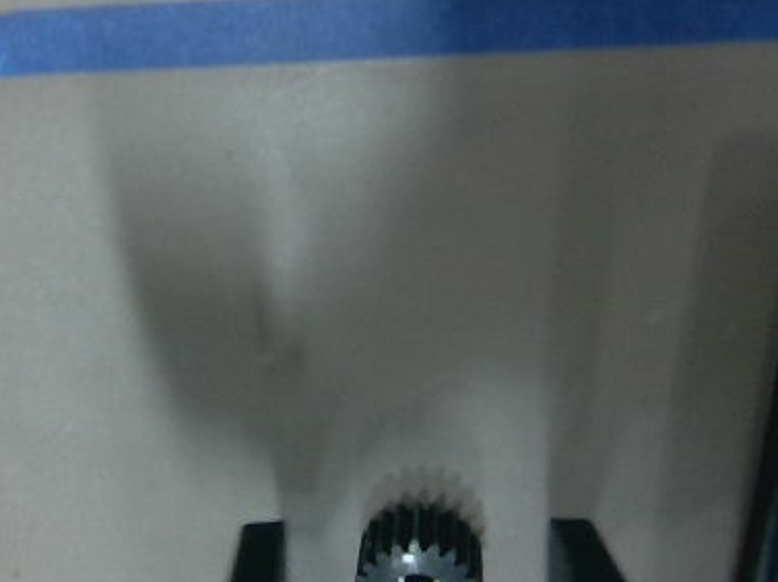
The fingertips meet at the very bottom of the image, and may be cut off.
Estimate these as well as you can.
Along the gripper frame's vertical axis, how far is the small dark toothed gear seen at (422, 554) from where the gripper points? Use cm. up by 0.4 cm
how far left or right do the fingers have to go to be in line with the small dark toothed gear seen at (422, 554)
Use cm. right by 0.1 cm
